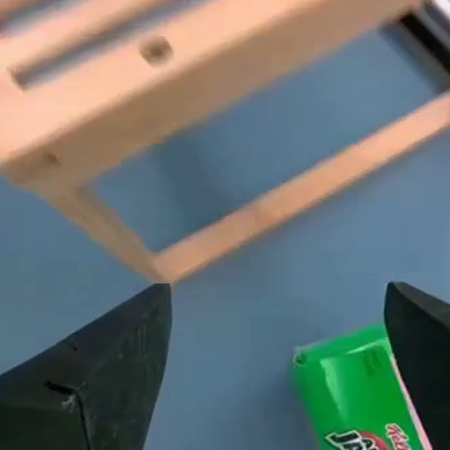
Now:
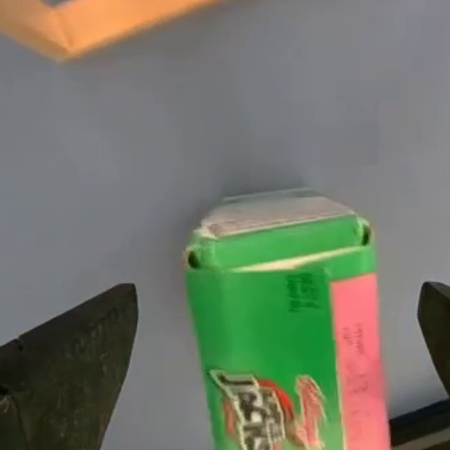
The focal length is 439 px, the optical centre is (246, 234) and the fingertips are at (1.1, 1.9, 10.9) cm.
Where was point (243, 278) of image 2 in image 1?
[333, 361]
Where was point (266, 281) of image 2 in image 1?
[348, 359]
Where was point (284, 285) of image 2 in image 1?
[360, 359]
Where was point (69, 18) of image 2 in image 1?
[166, 260]
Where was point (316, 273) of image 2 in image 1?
[377, 349]
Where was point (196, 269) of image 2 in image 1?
[302, 364]
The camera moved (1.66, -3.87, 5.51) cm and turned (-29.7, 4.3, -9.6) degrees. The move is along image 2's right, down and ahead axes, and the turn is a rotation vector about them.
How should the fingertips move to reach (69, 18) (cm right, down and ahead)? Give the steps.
Same point in image 1: (166, 260)
Lens distortion: small
With the camera's turn undone = (166, 260) rotated by (29.7, -4.3, 9.6) degrees = (136, -4)
Shift in x = 136 - 69 = 67 px
Pixels from centre = 136 - 246 = -110 px
Depth = (focal length * move right - pixels from centre * move ahead) / shift = (439 * 1.66 - (-110) * 5.51) / 67 = (728.74 - (-606.1)) / 67 = 1334.84 / 67 = 19.9 cm
Right of the camera = (x - centre x) * depth / focal length = (69 - 246) * 19.9 / 439 = -8.0 cm
Down from the camera = (y - centre y) * depth / focal length = (18 - 234) * 19.9 / 439 = -9.8 cm
Offset = (right, down, depth) - fingertips = (-8.0, -9.8, 19.9) - (1.1, 1.9, 10.9) = (-9.1, -11.7, 9.0) cm
Would closing now pinch that exact spot? no
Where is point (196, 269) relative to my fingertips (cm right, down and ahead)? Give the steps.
Same point in image 1: (302, 364)
Lens distortion: small
With the camera's turn undone = (302, 364) rotated by (29.7, -4.3, 9.6) degrees = (265, 137)
Shift in y = 137 - 269 = -132 px
Pixels from centre = 137 - 234 = -97 px
Depth = (focal length * move down - pixels from centre * move ahead) / shift = (439 * (-3.87) - (-97) * 5.51) / (-132) = (-1698.93 - (-534.47)) / (-132) = -1164.46 / (-132) = 8.8 cm
Right of the camera = (x - centre x) * depth / focal length = (196 - 246) * 8.8 / 439 = -1.0 cm
Down from the camera = (y - centre y) * depth / focal length = (269 - 234) * 8.8 / 439 = 0.7 cm
Offset = (right, down, depth) - fingertips = (-1.0, 0.7, 8.8) - (1.1, 1.9, 10.9) = (-2.1, -1.2, -2.1) cm
Would closing now pinch that exact spot? maybe
